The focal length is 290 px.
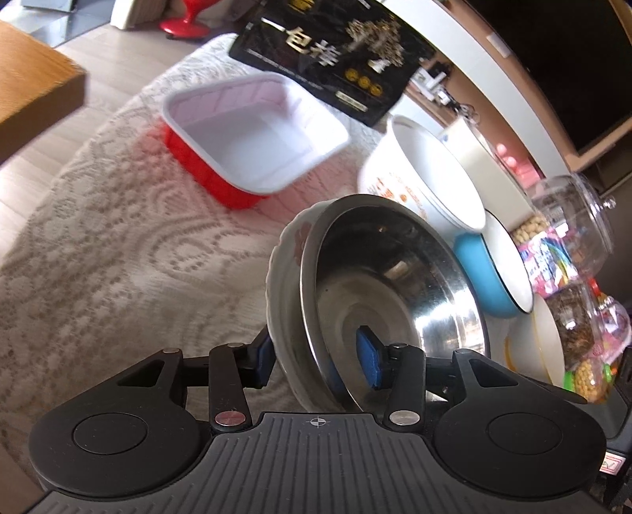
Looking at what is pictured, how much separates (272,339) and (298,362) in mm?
14

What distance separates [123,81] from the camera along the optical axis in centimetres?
68.7

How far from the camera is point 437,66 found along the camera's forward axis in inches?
57.99

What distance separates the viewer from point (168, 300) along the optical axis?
5.93 inches

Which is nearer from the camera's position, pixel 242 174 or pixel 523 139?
pixel 242 174

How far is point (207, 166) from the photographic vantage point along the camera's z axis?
176 millimetres

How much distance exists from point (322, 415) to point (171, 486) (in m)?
0.038

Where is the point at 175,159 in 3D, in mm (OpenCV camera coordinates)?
(-106, -76, 194)

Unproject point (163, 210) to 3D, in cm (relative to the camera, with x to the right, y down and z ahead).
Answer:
(-10.0, -3.2, 17.2)

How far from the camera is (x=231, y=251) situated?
18.9 centimetres

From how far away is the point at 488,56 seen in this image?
1.097 m

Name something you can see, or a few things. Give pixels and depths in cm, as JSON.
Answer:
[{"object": "steel bowl", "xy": [395, 293], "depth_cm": 21.2}, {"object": "floral ceramic dish", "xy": [286, 253], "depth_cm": 13.3}]

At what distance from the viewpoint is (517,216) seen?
1.555ft

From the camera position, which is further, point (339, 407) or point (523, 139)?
point (523, 139)

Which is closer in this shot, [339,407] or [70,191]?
[339,407]

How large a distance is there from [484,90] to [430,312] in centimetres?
169.3

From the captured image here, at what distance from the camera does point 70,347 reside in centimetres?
10.6

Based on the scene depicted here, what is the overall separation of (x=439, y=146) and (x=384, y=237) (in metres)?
0.206
